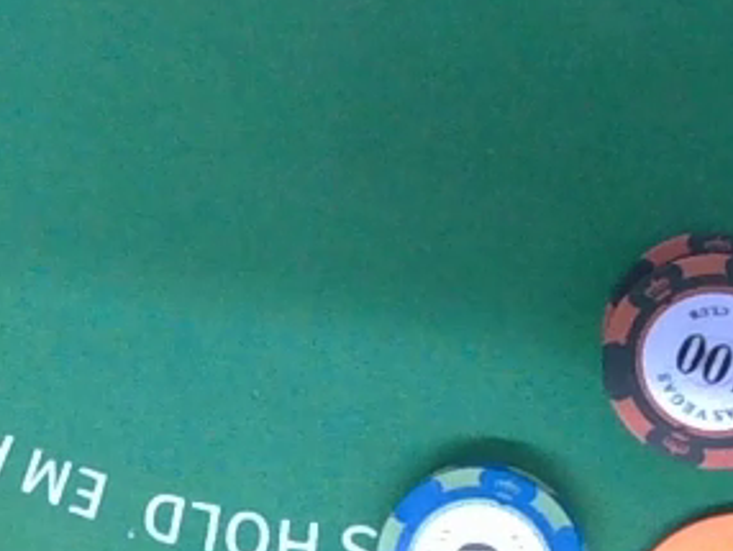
Operator: Estimate the distance between the camera and the point at x=55, y=380. I need it in cm. Roughly is fine.
Robot: About 22cm.
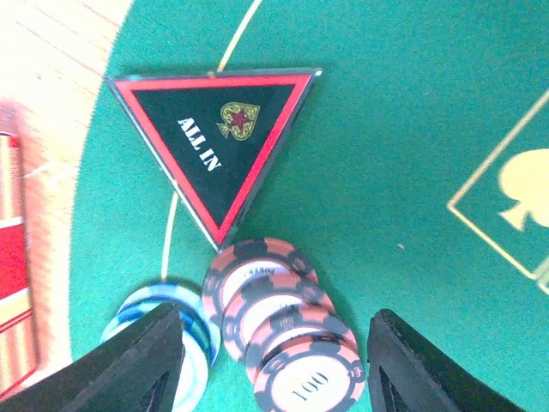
Operator: Estimate the distance between the camera and the point at x=33, y=59. I need it in cm. Roughly is fine.
Robot: About 11cm.
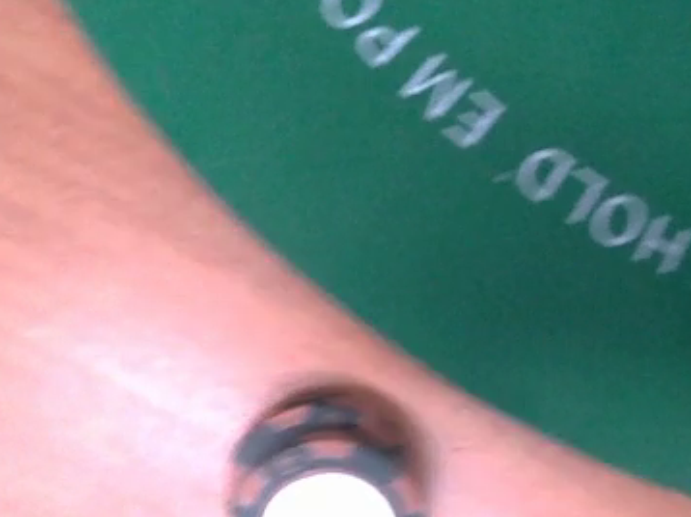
Operator: Estimate the distance between the camera and the point at x=267, y=249. I need it in cm. Roughly is fine.
Robot: About 17cm.
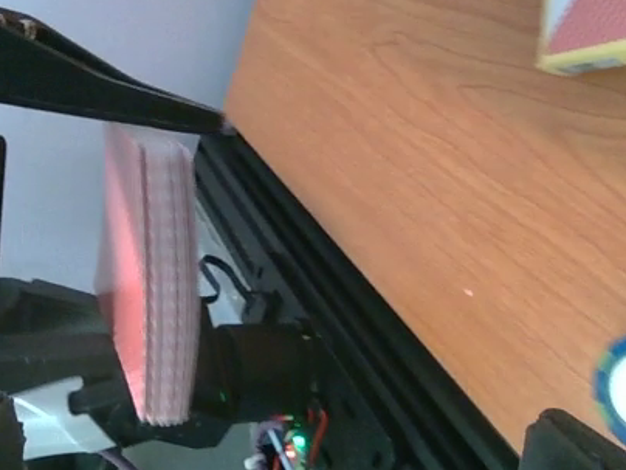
Operator: Estimate the distance between the camera and the point at x=490, y=214. I need it in cm. Roughly is fine.
Robot: About 29cm.
